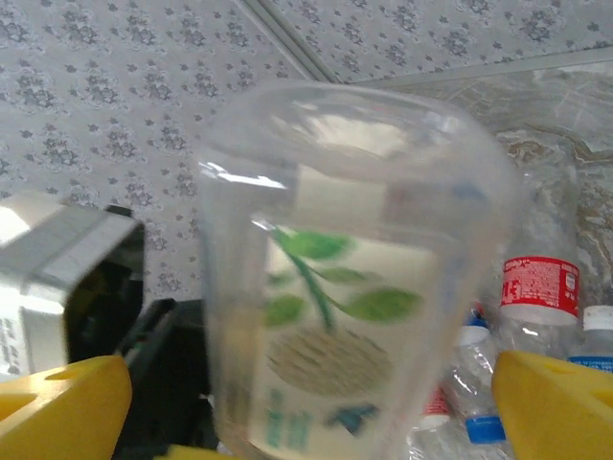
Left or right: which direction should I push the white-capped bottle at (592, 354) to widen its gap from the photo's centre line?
Right.
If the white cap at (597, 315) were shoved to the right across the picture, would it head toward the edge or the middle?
The edge.
